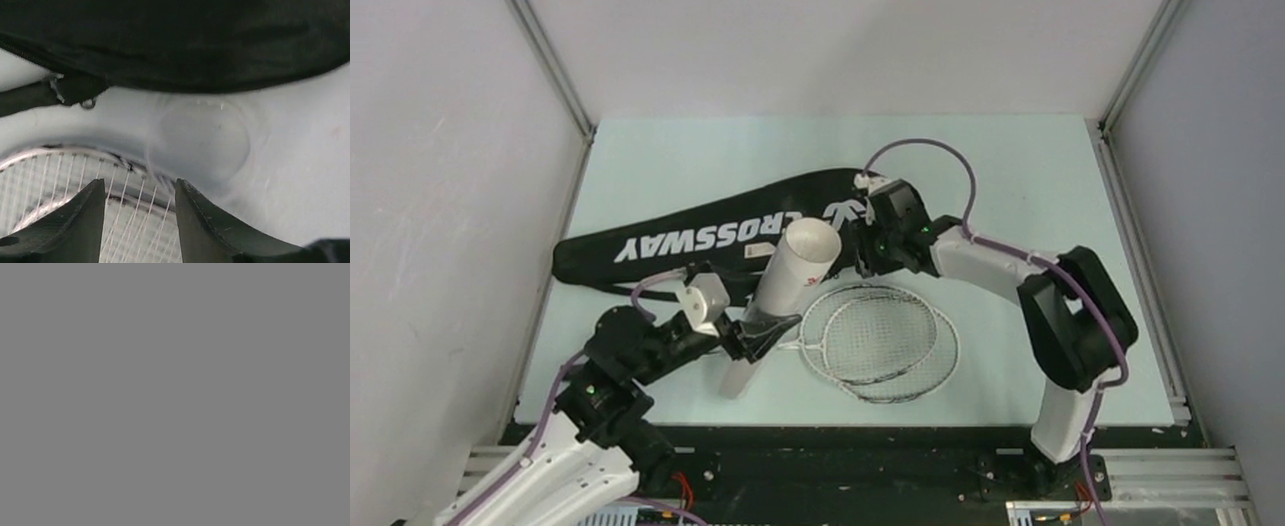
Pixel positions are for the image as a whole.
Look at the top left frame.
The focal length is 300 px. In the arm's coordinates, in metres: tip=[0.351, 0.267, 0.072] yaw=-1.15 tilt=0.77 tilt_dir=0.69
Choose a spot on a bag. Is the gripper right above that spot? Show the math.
Bag: pixel (161, 19)
Going straight down, the gripper lands at: (160, 165)
Gap right in the image ≈ 0.005 m
Gap up in the image ≈ 0.087 m
Image right, in the arm's axes = (cos(yaw), sin(yaw)) = (cos(-1.15), sin(-1.15)) = (0.408, -0.913)
Image up, in the arm's axes = (-sin(yaw), cos(yaw)) = (0.913, 0.408)
Move = gap right × image right + gap up × image up = 0.005 × (0.408, -0.913) + 0.087 × (0.913, 0.408) = (0.081, 0.031) m
Target = tip + move = (0.351, 0.267) + (0.081, 0.031) = (0.432, 0.298) m
Distance to move = √(0.081² + 0.031²) = 0.087 m
Lined up (within 0.02 m)? 0.087 ≥ 0.02, so no
